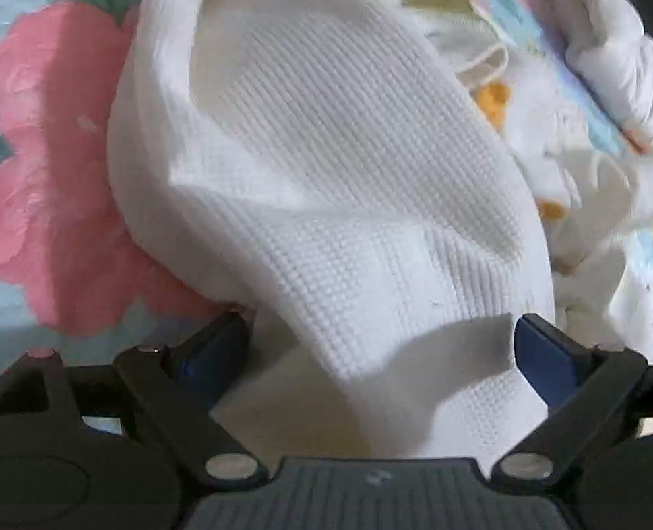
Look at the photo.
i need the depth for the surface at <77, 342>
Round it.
It's about 14 cm away.
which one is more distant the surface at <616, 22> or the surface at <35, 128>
the surface at <616, 22>
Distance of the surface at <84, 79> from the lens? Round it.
Looks like 18 cm.
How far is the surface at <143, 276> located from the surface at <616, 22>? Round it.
The distance is about 71 cm.
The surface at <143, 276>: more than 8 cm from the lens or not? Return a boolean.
True
